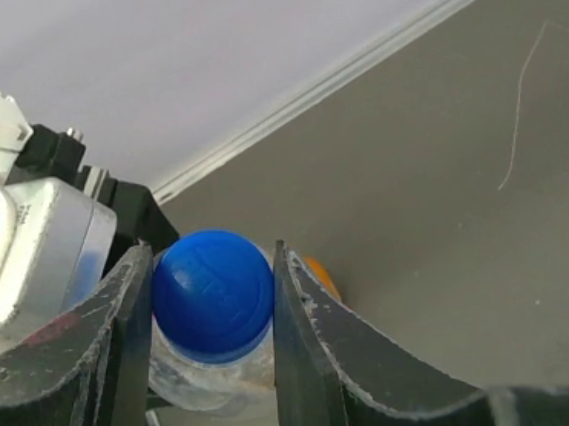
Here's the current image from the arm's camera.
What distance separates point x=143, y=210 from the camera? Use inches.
8.7 inches

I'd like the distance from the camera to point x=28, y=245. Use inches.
5.7 inches

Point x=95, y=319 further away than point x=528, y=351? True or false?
false

